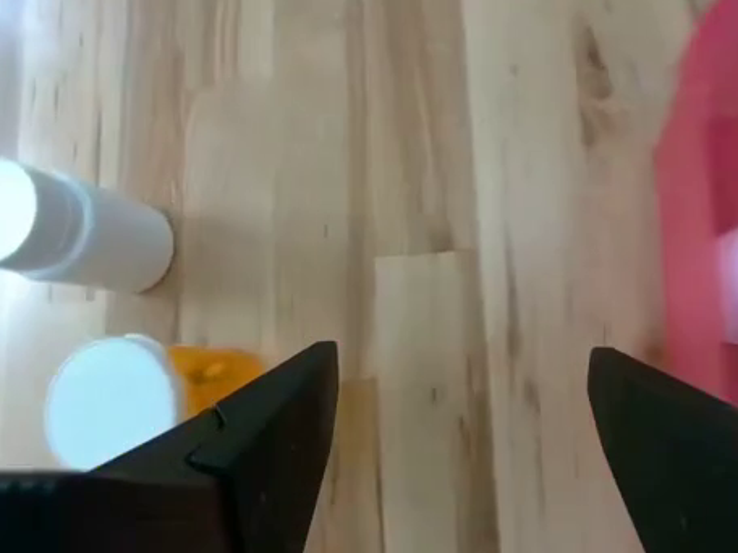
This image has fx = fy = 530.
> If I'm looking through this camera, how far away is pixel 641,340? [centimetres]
about 18.6 centimetres
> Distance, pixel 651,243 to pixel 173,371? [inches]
about 6.9 inches
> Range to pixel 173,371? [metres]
about 0.167 metres
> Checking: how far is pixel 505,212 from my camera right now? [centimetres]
about 20.7 centimetres
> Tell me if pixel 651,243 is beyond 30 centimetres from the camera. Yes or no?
no
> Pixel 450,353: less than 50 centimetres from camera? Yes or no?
yes
